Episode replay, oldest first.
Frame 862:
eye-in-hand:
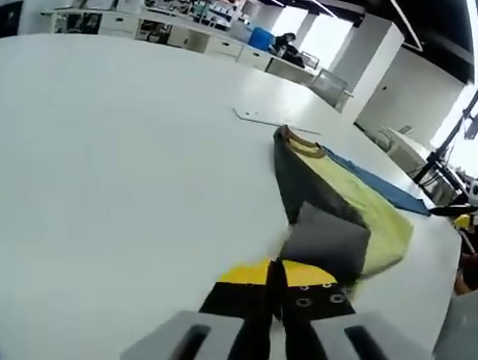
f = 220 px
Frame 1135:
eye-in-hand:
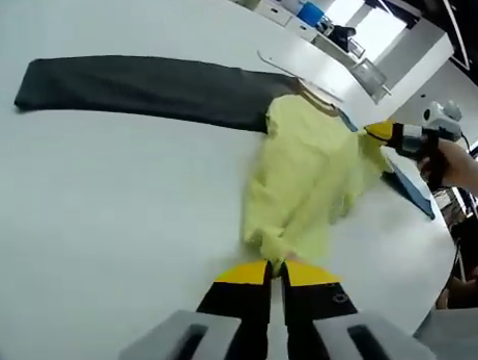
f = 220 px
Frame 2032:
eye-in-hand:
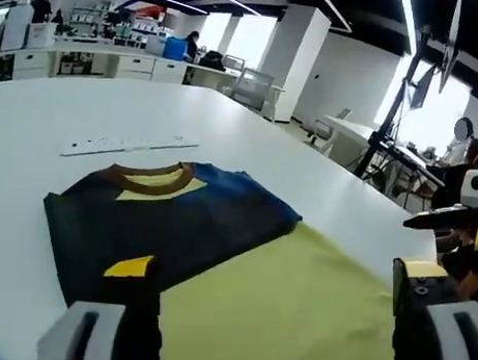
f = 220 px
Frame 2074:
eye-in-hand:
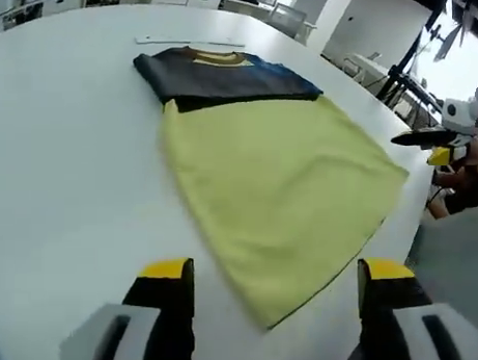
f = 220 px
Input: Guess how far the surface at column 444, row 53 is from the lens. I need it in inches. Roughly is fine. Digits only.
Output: 31
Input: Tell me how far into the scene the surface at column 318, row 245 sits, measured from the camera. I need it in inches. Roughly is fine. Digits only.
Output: 7
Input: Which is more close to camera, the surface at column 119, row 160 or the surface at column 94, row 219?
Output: surface at column 94, row 219
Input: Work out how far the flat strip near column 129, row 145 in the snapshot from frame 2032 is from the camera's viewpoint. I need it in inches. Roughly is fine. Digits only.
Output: 14
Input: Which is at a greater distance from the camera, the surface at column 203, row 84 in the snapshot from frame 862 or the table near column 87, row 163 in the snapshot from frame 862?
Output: surface at column 203, row 84 in the snapshot from frame 862
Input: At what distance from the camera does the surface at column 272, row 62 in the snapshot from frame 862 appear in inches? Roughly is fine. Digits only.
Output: 99
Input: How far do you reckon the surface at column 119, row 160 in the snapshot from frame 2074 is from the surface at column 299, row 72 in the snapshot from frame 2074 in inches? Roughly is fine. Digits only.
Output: 19
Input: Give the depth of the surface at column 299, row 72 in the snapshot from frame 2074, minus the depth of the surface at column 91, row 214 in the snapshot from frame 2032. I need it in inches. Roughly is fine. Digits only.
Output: 11
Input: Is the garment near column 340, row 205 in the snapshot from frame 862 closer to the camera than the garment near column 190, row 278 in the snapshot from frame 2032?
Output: no
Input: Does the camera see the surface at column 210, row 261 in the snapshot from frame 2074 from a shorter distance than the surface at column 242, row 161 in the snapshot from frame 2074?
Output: yes
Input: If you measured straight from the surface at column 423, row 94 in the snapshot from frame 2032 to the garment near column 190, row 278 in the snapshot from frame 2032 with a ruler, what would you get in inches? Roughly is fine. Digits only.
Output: 64
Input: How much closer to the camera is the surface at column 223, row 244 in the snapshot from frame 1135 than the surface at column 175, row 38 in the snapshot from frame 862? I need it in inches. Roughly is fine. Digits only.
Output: 136
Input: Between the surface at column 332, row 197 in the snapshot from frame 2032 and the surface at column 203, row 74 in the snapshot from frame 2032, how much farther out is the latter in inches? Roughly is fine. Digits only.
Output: 84
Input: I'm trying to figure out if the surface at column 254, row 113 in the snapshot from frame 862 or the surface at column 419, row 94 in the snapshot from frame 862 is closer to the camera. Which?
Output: surface at column 254, row 113 in the snapshot from frame 862
